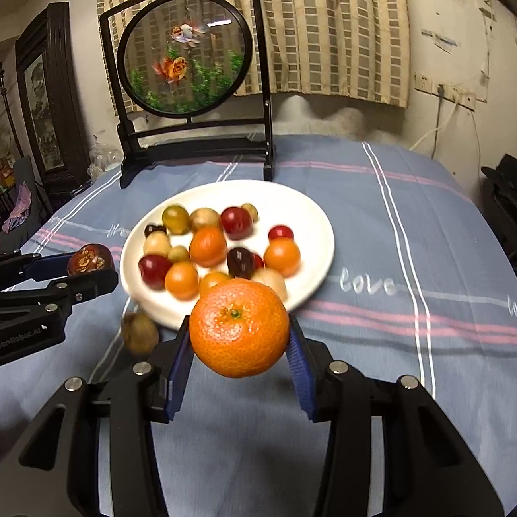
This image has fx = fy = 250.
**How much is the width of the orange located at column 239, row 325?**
42 mm.

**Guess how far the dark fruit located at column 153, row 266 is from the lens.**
249 mm.

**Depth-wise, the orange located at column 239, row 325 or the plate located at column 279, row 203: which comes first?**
The orange.

